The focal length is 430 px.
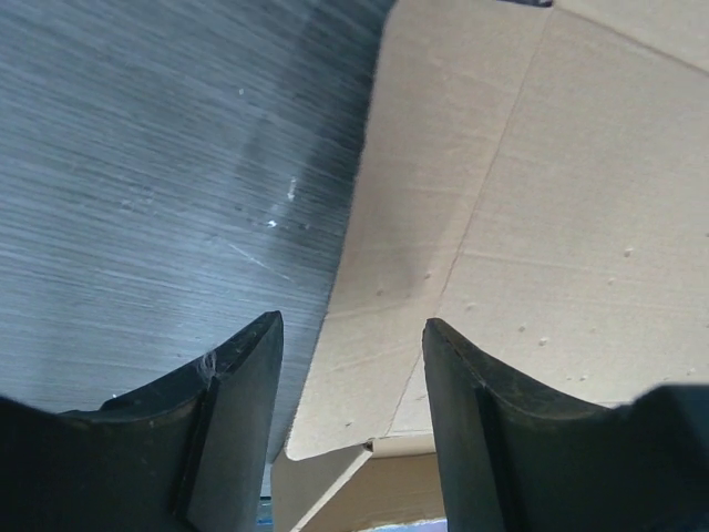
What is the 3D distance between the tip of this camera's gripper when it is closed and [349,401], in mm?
47

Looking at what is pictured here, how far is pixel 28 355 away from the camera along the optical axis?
0.196 m

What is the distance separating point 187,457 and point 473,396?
0.052 meters

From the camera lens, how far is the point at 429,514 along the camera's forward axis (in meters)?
0.373

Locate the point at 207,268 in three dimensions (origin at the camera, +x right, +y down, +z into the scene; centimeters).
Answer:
(-6.1, 0.0, 18.1)

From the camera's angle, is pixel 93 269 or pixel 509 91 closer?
pixel 509 91

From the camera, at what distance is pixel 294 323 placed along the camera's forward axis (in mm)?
221

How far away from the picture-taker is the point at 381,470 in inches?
15.18

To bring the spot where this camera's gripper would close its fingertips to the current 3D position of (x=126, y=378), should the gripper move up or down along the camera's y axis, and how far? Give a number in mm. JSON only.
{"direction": "down", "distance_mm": 41}

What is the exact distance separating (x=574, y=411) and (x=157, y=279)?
0.535 feet

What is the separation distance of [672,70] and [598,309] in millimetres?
102

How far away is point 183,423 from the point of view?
0.065m

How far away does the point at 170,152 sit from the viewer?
139mm

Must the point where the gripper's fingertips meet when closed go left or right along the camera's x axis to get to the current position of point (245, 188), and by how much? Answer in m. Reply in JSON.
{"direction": "left", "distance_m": 0.037}

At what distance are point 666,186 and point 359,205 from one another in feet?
0.428

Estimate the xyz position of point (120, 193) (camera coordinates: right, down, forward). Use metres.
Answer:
(-0.080, -0.025, 0.146)

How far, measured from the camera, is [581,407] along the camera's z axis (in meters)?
0.070

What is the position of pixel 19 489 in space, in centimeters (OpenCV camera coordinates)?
(-3.0, 2.0, 3.9)

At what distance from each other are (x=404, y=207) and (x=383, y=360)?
63mm

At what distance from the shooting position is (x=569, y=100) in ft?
0.467

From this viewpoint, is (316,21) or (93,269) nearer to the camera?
(316,21)

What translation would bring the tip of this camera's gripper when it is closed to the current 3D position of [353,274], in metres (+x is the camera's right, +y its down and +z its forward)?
(0.002, -0.015, 0.000)

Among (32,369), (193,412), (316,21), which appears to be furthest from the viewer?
(32,369)

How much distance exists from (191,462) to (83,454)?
24 mm

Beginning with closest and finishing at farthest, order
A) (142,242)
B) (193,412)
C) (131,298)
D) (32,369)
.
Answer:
(193,412) → (142,242) → (131,298) → (32,369)

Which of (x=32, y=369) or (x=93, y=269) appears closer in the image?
(x=93, y=269)

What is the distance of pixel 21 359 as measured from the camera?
0.198 meters
